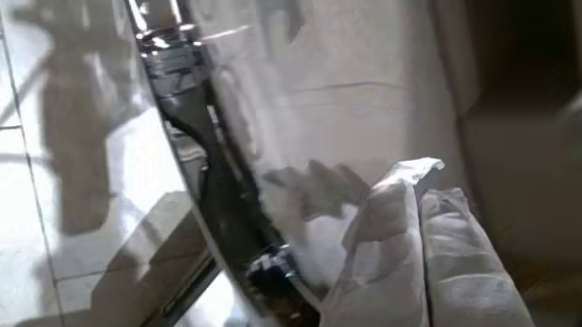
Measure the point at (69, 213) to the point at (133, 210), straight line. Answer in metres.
Looks like 0.082 m.
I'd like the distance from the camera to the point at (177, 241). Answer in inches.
About 37.9 in from the camera.
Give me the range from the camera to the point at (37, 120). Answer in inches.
Maybe 34.8 in.
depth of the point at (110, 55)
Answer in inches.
Its depth is about 35.8 in.
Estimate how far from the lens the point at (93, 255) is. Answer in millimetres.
It's roughly 927 mm from the lens.
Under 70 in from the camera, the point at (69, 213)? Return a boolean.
True
